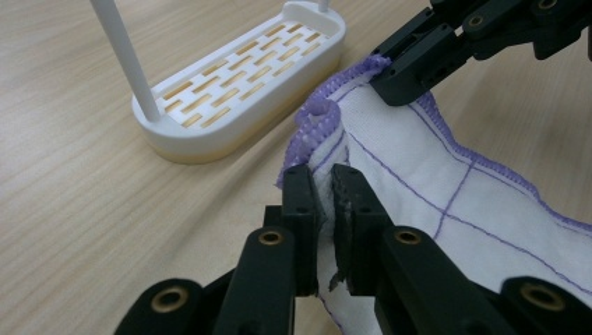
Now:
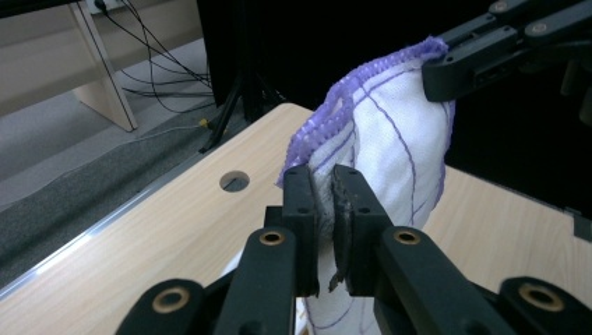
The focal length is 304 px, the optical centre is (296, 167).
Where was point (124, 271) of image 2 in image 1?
out of view
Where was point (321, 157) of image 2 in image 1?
moved
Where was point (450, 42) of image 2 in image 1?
moved
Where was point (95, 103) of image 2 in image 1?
out of view
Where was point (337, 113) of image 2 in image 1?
moved
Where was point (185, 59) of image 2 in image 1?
out of view
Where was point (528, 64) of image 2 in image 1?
moved
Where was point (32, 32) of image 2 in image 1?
out of view
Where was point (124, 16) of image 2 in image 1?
out of view
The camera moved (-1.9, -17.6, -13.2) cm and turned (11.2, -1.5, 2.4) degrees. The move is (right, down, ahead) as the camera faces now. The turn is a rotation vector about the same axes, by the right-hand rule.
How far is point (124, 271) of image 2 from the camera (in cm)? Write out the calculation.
In image 1: out of view, so can't triangulate
Depth by eye ≈ 38.5 cm
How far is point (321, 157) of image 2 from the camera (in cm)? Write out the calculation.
In image 1: it moved, so can't triangulate
Depth by eye ≈ 10.2 cm
